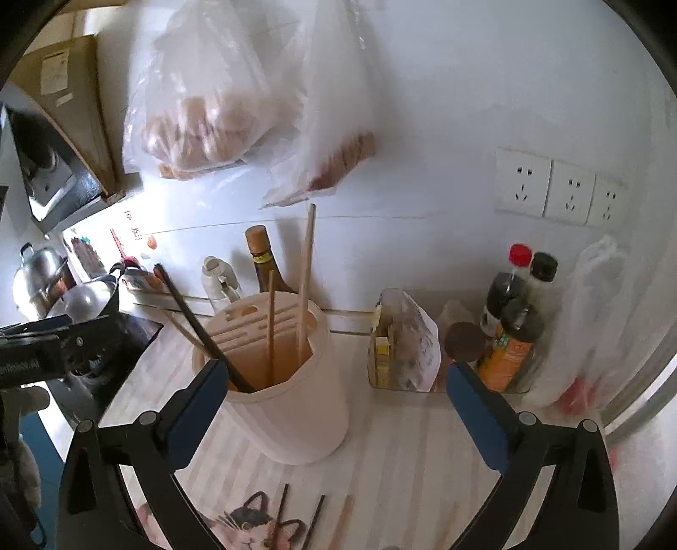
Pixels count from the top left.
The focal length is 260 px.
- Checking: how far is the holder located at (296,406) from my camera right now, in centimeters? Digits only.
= 21.7
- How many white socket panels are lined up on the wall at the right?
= There are three socket panels in a row on the wall.
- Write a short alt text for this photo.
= A black robotic gripper faces a kitchen counter where long sticks stand in a pale bucket beneath plastic bags hanging on a white wall.
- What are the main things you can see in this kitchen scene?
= There are chopsticks, a pale plastic bucket, bottles, hanging plastic bags, wall sockets, pots on a stove and a black gripper.
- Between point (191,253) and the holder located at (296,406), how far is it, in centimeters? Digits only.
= 43.2
